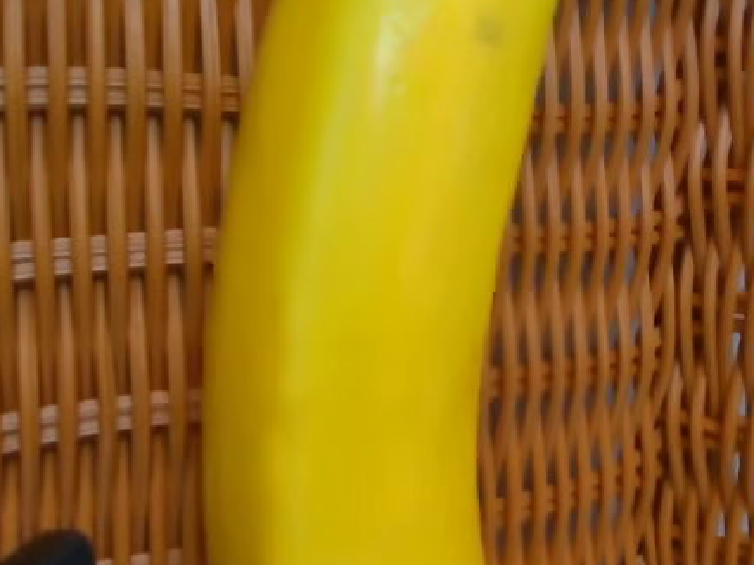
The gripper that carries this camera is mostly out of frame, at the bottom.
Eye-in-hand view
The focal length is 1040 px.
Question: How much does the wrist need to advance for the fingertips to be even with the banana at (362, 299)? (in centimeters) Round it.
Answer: 2 cm

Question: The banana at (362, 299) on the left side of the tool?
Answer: yes

